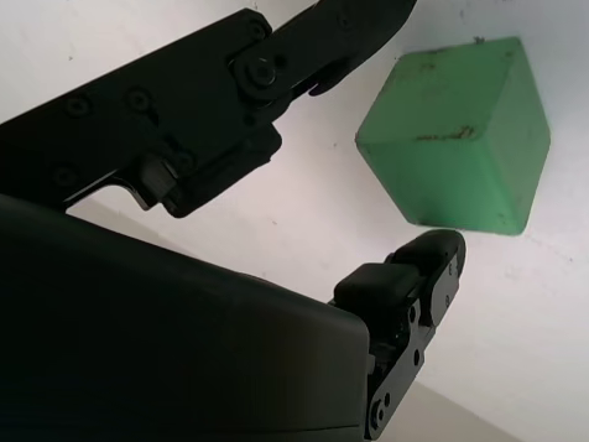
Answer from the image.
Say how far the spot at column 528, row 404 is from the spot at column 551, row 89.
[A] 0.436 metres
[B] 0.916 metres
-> A
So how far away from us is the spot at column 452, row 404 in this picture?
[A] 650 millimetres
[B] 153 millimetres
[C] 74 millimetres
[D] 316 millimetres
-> A
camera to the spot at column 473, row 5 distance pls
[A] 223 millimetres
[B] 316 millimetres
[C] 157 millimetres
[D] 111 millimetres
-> C
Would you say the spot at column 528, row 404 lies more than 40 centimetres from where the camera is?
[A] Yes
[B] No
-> A
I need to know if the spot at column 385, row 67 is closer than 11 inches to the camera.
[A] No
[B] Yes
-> B
